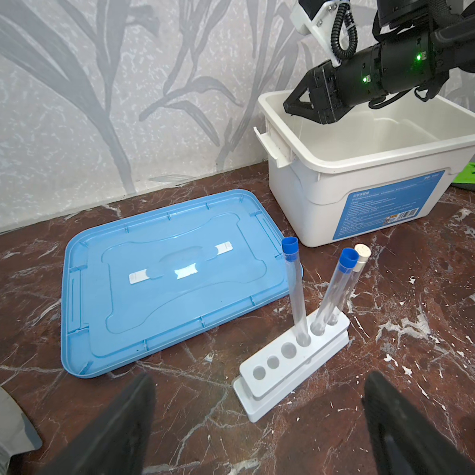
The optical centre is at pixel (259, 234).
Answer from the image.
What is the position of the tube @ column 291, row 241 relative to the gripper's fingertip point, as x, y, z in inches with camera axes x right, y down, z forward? 1.2, -1.8, 6.4
